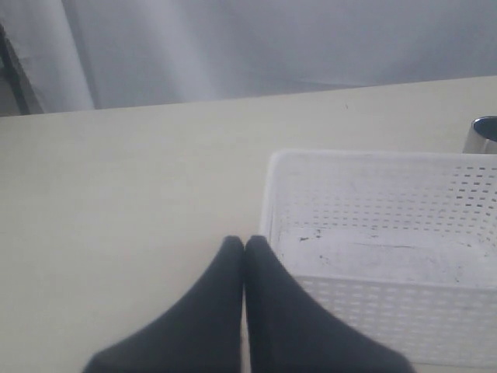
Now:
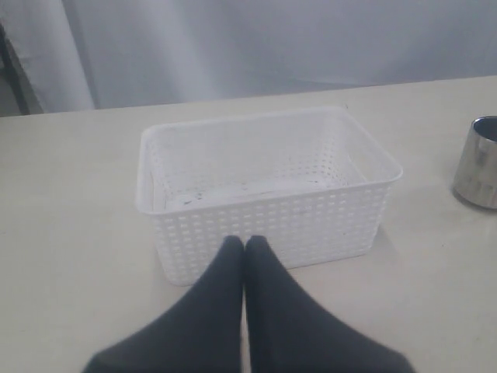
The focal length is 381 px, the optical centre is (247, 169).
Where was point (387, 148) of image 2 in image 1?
[388, 148]
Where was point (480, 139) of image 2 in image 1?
[483, 141]
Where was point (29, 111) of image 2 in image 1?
[29, 111]
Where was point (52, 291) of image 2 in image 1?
[55, 292]
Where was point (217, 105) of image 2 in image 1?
[217, 104]
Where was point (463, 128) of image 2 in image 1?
[463, 128]
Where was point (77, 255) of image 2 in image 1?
[80, 255]
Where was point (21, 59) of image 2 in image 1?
[20, 59]
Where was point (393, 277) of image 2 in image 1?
[394, 276]
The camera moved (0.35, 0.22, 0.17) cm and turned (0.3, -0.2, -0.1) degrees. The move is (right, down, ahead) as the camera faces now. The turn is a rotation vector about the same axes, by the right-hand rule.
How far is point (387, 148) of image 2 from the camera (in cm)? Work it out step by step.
Same point in image 1: (388, 148)
Lens distortion: small
Corrected for the turn = (388, 148) rotated by (-0.3, 0.2, 0.1) degrees = (390, 150)
Shift in x = 390 − 387 = 3 px, too small to triangulate
Estimated depth ≈ 52.0 cm
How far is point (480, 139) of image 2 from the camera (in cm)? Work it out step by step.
Same point in image 1: (483, 141)
Lens distortion: small
Corrected for the turn = (483, 141) rotated by (-0.3, 0.2, 0.1) degrees = (485, 143)
Shift in x = 485 − 480 = 5 px, too small to triangulate
Estimated depth ≈ 37.4 cm
